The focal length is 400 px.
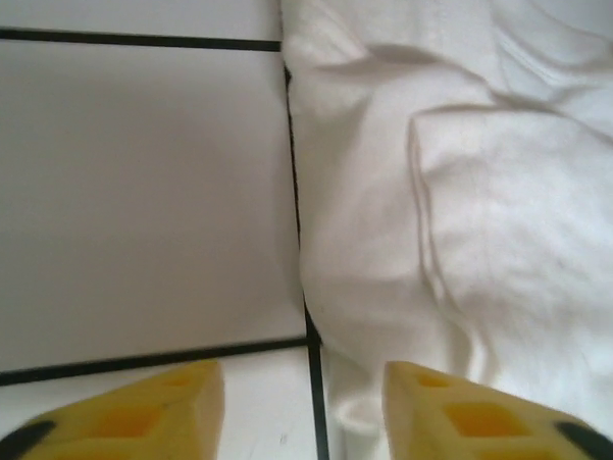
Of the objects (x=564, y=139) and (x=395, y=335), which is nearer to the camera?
(x=395, y=335)

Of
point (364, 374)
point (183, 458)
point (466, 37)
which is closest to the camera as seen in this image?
point (183, 458)

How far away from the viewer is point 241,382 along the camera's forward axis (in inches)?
4.82

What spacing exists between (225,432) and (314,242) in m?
0.07

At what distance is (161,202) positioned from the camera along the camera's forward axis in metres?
0.12

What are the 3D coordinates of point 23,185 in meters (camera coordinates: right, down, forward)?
(-0.082, -0.013, 0.114)

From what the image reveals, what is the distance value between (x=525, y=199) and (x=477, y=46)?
0.06m

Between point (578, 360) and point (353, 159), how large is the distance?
0.12 m

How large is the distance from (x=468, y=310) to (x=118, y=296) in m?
0.12

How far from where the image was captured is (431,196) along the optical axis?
0.481ft

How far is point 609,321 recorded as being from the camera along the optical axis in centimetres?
16.0

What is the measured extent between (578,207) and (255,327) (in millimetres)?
136

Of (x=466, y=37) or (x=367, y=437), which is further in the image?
(x=466, y=37)

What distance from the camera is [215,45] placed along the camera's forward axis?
133 millimetres

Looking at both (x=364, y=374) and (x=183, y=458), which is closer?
(x=183, y=458)

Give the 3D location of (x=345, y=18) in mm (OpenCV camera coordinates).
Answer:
(14, -76, 146)

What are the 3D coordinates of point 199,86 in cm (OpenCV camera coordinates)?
(-3.5, -4.7, 13.0)

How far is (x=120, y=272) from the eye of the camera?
0.12 meters

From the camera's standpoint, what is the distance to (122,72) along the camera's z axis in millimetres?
124

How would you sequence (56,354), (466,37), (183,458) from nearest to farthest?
1. (183,458)
2. (56,354)
3. (466,37)

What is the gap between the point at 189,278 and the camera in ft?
0.40

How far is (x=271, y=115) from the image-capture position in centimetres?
13.5

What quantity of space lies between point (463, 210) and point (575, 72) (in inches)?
3.27
